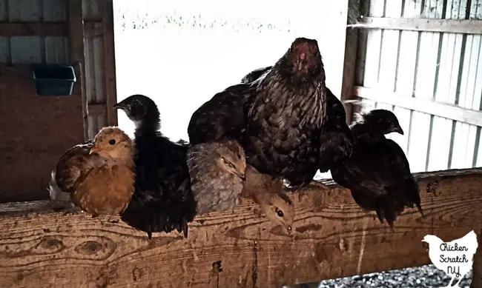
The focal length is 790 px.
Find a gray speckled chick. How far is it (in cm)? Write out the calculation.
Location: (216, 175)
Endpoints: (214, 211), (219, 139)
Apparent size = √((219 − 214)² + (211 − 139)²) = 72 px
Actual size ≈ 16.1 cm
Depth = focal length × actual size / apparent size = 790 × 16.1 / 72 = 176.7 cm
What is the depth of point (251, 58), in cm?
553.1
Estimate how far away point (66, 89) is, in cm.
452.4
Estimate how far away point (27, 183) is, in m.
4.729
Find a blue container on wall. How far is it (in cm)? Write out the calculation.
Location: (53, 79)
Endpoints: (33, 78), (76, 81)
Apparent size = √((76 − 33)² + (81 − 78)²) = 43 px
Actual size ≈ 24.4 cm
Depth = focal length × actual size / apparent size = 790 × 24.4 / 43 = 448.3 cm
